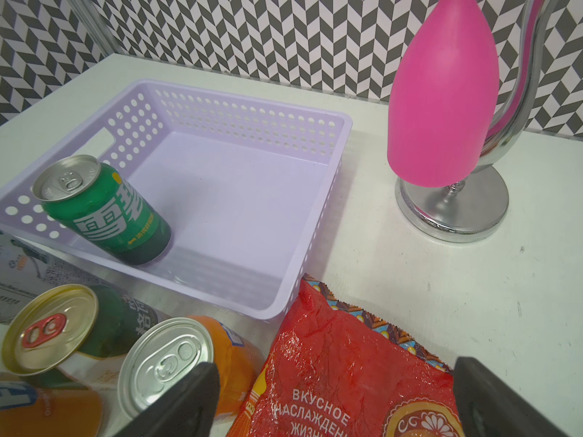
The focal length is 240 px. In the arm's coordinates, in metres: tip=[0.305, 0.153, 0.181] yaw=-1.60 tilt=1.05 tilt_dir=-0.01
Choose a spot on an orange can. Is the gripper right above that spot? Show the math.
Orange can: at (184, 342)
Where the gripper would land: (325, 386)
Error right in the picture ~ -0.088 m
Error up in the picture ~ 0.017 m
Picture right, in the arm's axes = (cos(yaw), sin(yaw)) = (cos(-1.60), sin(-1.60)) = (-0.029, -1.000)
Picture up, in the arm's axes = (-sin(yaw), cos(yaw)) = (1.000, -0.029)
Move = error right * picture right + error up * picture up = -0.088 * (-0.029, -1.000) + 0.017 * (1.000, -0.029) = (0.020, 0.088) m
Goal = tip + move = (0.305, 0.153) + (0.020, 0.088) = (0.325, 0.241) m
Length of the move = sqrt(0.020**2 + 0.088**2) = 0.090 m
Lined up (within 0.02 m)? 0.090 >= 0.02, so no
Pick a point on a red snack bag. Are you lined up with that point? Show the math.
Red snack bag: at (349, 378)
Where the gripper would land: (325, 386)
Error right in the picture ~ 0.021 m
Error up in the picture ~ 0.006 m
Picture right, in the arm's axes = (cos(yaw), sin(yaw)) = (cos(-1.60), sin(-1.60)) = (-0.029, -1.000)
Picture up, in the arm's axes = (-sin(yaw), cos(yaw)) = (1.000, -0.029)
Move = error right * picture right + error up * picture up = 0.021 * (-0.029, -1.000) + 0.006 * (1.000, -0.029) = (0.005, -0.021) m
Goal = tip + move = (0.305, 0.153) + (0.005, -0.021) = (0.310, 0.132) m
Length of the move = sqrt(0.005**2 + (-0.021)**2) = 0.022 m
Lined up (within 0.02 m)? 0.022 >= 0.02, so no
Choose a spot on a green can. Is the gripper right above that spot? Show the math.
Green can: at (85, 195)
Where the gripper would land: (325, 386)
Error right in the picture ~ -0.215 m
Error up in the picture ~ 0.131 m
Picture right, in the arm's axes = (cos(yaw), sin(yaw)) = (cos(-1.60), sin(-1.60)) = (-0.029, -1.000)
Picture up, in the arm's axes = (-sin(yaw), cos(yaw)) = (1.000, -0.029)
Move = error right * picture right + error up * picture up = -0.215 * (-0.029, -1.000) + 0.131 * (1.000, -0.029) = (0.137, 0.211) m
Goal = tip + move = (0.305, 0.153) + (0.137, 0.211) = (0.442, 0.364) m
Length of the move = sqrt(0.137**2 + 0.211**2) = 0.252 m
Lined up (within 0.02 m)? 0.252 >= 0.02, so no
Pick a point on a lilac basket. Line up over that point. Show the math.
Lilac basket: at (230, 161)
Where the gripper would land: (325, 386)
Error right in the picture ~ -0.143 m
Error up in the picture ~ 0.277 m
Picture right, in the arm's axes = (cos(yaw), sin(yaw)) = (cos(-1.60), sin(-1.60)) = (-0.029, -1.000)
Picture up, in the arm's axes = (-sin(yaw), cos(yaw)) = (1.000, -0.029)
Move = error right * picture right + error up * picture up = -0.143 * (-0.029, -1.000) + 0.277 * (1.000, -0.029) = (0.281, 0.135) m
Goal = tip + move = (0.305, 0.153) + (0.281, 0.135) = (0.586, 0.288) m
Length of the move = sqrt(0.281**2 + 0.135**2) = 0.312 m
Lined up before moving (within 0.02 m)? 0.312 >= 0.02, so no
